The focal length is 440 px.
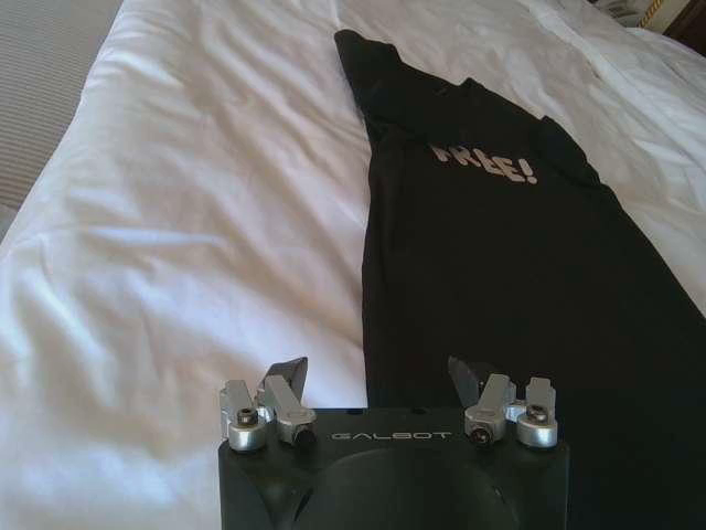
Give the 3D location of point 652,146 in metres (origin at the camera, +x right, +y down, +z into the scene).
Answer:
(0.633, -0.265, 0.919)

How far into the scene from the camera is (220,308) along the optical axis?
29.7 centimetres

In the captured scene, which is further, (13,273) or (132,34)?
(132,34)

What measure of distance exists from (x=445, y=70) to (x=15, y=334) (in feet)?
2.43

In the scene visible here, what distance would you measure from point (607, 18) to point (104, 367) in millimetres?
2010

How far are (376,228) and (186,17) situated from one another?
0.41 meters

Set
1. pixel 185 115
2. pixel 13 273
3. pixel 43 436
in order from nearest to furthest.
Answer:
1. pixel 43 436
2. pixel 13 273
3. pixel 185 115

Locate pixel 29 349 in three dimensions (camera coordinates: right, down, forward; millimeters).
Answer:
(-183, 44, 241)

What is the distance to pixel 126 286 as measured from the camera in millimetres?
284

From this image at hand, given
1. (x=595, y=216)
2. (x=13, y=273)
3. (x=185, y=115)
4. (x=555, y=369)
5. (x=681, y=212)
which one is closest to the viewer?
(x=13, y=273)

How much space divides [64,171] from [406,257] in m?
0.28

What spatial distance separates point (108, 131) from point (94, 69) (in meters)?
0.17

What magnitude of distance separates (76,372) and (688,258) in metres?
0.75

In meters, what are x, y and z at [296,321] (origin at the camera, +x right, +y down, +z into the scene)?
(-0.042, 0.037, 0.312)

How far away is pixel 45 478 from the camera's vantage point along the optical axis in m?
0.20

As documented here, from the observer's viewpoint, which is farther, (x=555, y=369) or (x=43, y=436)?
(x=555, y=369)

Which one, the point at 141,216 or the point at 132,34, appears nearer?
the point at 141,216

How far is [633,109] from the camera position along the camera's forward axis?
1.03 m

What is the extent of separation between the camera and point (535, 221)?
0.53 meters

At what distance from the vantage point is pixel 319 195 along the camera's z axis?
0.41 m

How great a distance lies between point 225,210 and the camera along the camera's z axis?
1.176 ft

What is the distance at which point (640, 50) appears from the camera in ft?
3.96

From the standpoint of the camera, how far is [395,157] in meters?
0.48
